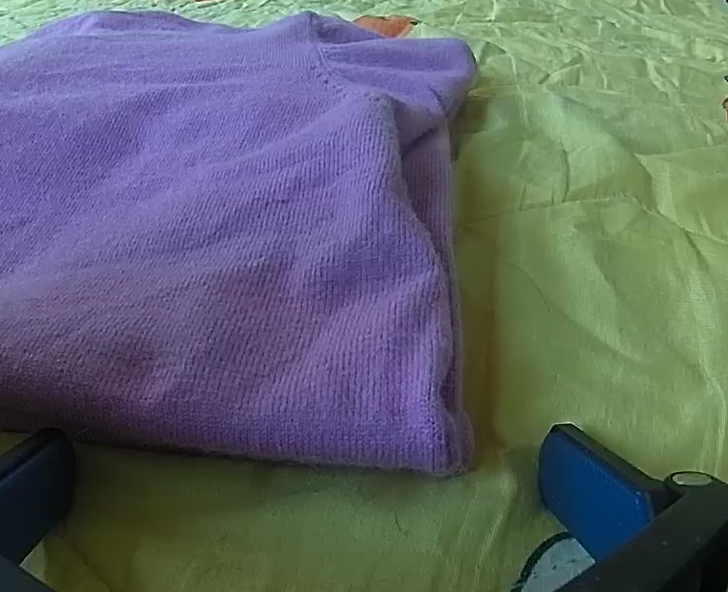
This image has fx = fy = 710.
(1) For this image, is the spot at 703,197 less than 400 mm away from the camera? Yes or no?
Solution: Yes
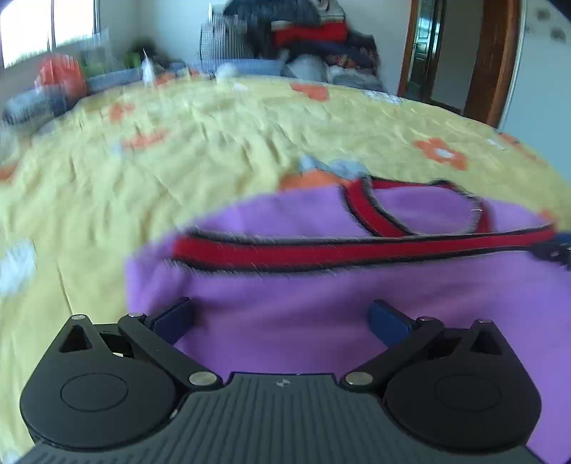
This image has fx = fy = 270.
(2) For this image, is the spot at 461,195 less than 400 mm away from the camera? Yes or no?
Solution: Yes
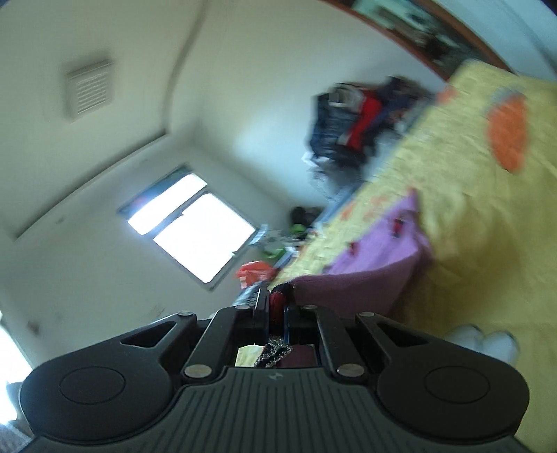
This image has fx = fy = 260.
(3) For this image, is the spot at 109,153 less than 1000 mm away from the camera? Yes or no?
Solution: No
